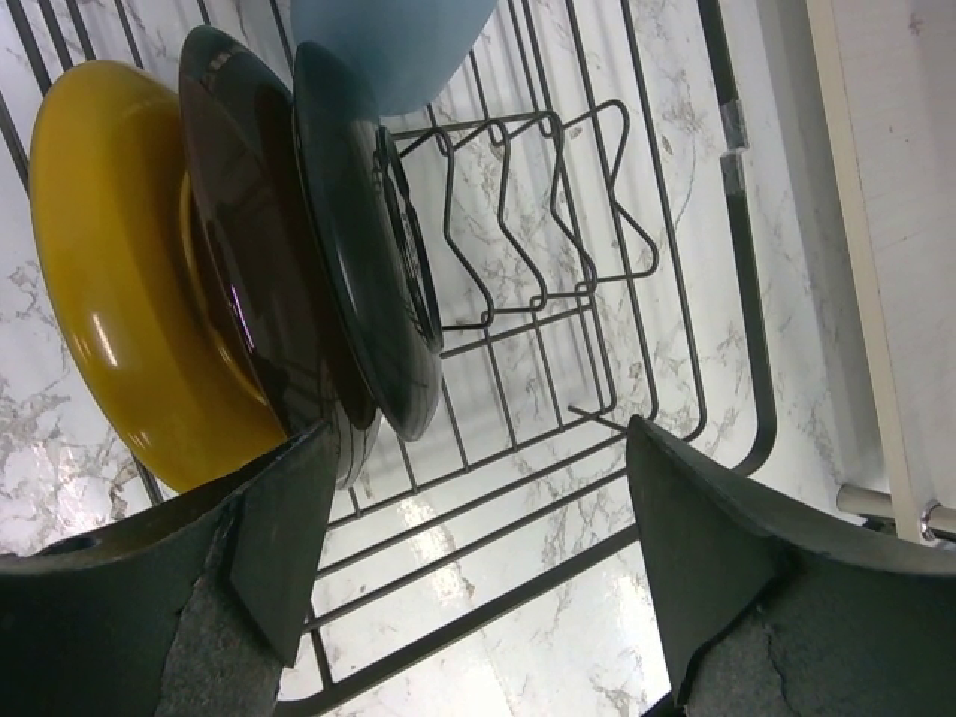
**the yellow plate at (106, 286) less than 20cm from the end effector fingertips**
yes

**How far does the hand have to reach forward to get level with the dark reddish plate at (245, 254) (cm)?**
~3.0cm

**Is the gripper pointing at the dark reddish plate at (245, 254) tightly enough, meaning within 3.2cm?**
no

**In 3D, how far are the fingertips from the black dish at (365, 254) (cm)?**
~6.0cm

